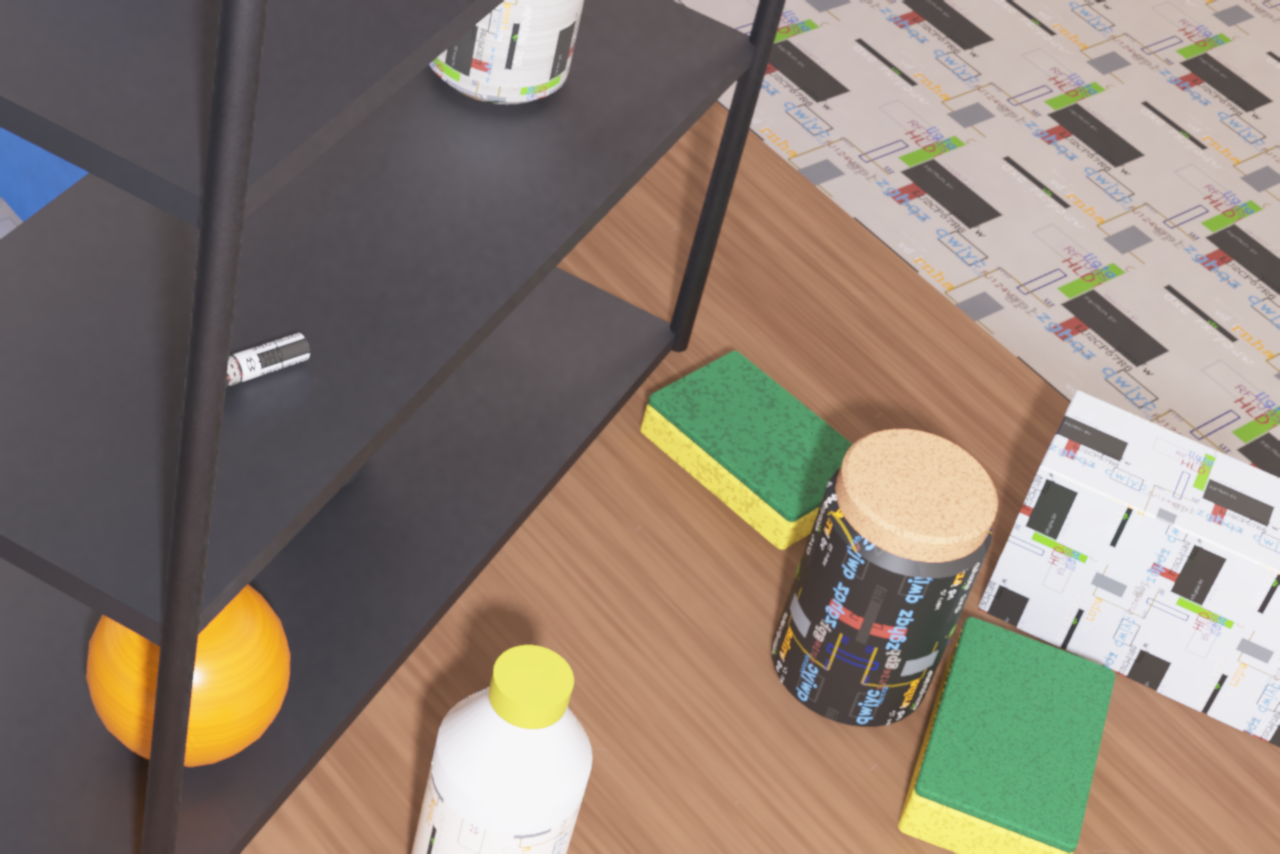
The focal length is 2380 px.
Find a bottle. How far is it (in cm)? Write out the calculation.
Pixel: (508, 764)
Endpoints: (437, 741), (588, 775)
Size in pixels = √((588 − 437)² + (775 − 741)²) = 155 px
Physical size ≈ 5.9 cm
Distance from the camera = focal length × physical size ÷ size in pixels = 2380 × 5.9 ÷ 155 = 90.6 cm
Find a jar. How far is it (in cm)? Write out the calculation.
Pixel: (884, 577)
Endpoints: (827, 718), (939, 437)
Size in pixels = √((939 − 827)² + (718 − 437)²) = 302 px
Physical size ≈ 13.9 cm
Distance from the camera = focal length × physical size ÷ size in pixels = 2380 × 13.9 ÷ 302 = 109.5 cm
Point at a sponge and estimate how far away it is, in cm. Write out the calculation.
Pixel: (1008, 747)
Endpoints: (929, 724), (1093, 773)
Size in pixels = √((1093 − 929)² + (773 − 724)²) = 171 px
Physical size ≈ 7.5 cm
Distance from the camera = focal length × physical size ÷ size in pixels = 2380 × 7.5 ÷ 171 = 104.4 cm
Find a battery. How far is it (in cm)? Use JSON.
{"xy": [267, 358], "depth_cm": 88.6}
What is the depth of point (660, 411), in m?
1.180
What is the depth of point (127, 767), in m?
0.975
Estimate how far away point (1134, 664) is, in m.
1.135
